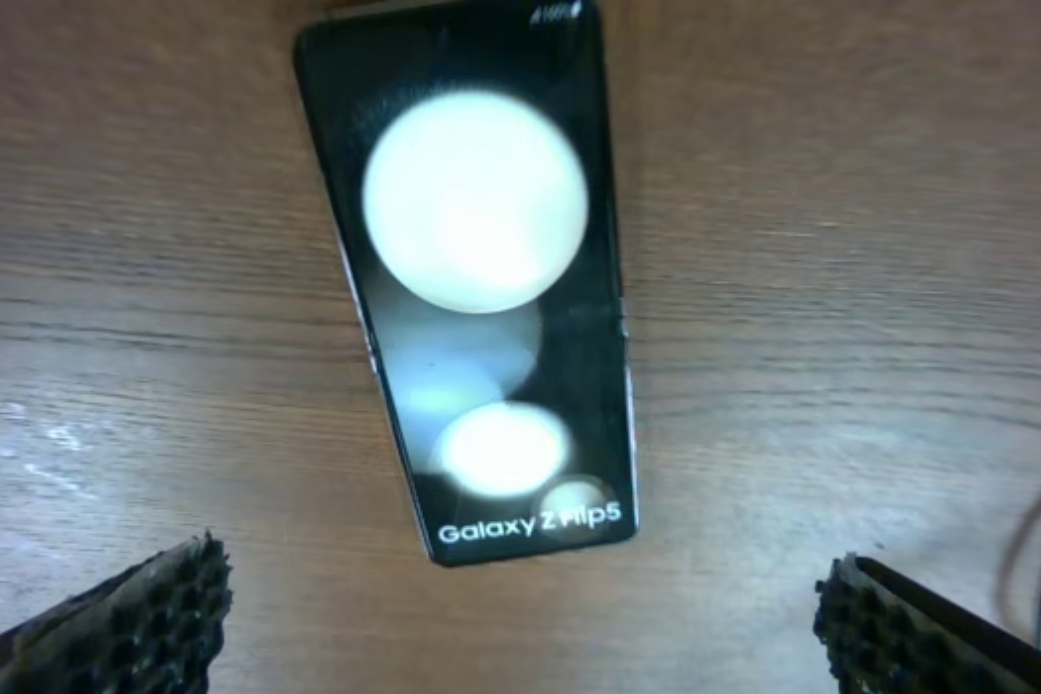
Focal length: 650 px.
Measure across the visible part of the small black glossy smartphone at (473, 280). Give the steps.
True size ≈ 6.9 cm
Edges: (354, 291), (617, 268)
Size in the image = √((617 − 354)² + (291 − 268)²) = 264 px
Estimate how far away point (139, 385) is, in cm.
18.7
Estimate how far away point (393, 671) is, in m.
0.246
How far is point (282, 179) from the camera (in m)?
0.164
